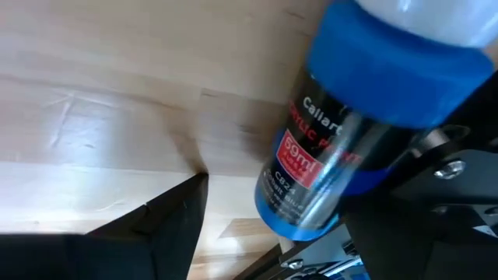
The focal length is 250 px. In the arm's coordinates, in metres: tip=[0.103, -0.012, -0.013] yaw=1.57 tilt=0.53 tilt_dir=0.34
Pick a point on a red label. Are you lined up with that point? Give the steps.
Red label: at (299, 159)
Going straight down, the gripper lands at: (273, 183)
Gap right in the picture: about 0.001 m
Gap up in the picture: about 0.036 m
Picture right, in the arm's axes = (cos(yaw), sin(yaw)) = (cos(1.57), sin(1.57)) = (0.001, 1.000)
Picture up, in the arm's axes = (-sin(yaw), cos(yaw)) = (-1.000, 0.001)
Move = gap right * picture right + gap up * picture up = 0.001 * (0.001, 1.000) + 0.036 * (-1.000, 0.001) = (-0.036, 0.001) m
Goal = tip + move = (0.103, -0.012) + (-0.036, 0.001) = (0.067, -0.011) m
Length of the move = sqrt((-0.036)^2 + 0.001^2) = 0.036 m
Lined up (within 0.02 m)? 0.036 >= 0.02, so no
